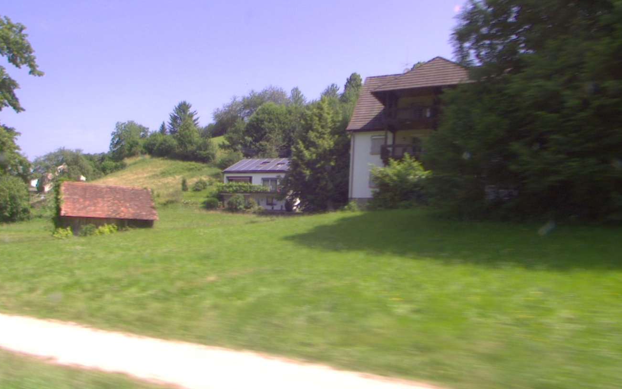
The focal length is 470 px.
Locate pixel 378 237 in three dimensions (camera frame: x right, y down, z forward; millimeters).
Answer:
(2839, 1760, 19919)

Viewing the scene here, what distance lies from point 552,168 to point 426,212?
11.1 m

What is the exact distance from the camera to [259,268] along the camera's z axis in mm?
12061

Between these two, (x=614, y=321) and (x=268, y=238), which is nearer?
(x=614, y=321)

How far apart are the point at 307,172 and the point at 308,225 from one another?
53.4 feet

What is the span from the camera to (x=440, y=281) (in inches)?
399

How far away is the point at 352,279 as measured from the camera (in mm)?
10387

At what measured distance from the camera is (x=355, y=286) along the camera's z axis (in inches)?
383

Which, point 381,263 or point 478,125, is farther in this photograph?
point 478,125

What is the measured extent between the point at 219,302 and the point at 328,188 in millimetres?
36025

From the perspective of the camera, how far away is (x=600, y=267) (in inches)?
409

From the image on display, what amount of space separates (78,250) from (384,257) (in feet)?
46.2

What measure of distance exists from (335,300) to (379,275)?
2644 millimetres

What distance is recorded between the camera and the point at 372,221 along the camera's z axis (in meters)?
24.9

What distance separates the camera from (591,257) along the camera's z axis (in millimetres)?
11659

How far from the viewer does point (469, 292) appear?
898 cm

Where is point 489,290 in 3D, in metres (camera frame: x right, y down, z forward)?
(3.43, 1.79, 9.08)

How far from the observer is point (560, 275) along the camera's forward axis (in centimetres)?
1025

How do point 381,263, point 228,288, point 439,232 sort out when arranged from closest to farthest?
point 228,288
point 381,263
point 439,232

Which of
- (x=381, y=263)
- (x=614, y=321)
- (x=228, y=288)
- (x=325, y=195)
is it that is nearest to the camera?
(x=614, y=321)

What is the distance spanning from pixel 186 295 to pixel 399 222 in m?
15.1

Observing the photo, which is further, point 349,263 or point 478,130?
point 478,130

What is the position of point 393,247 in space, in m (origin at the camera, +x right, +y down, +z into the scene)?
(2.95, 1.83, 16.91)
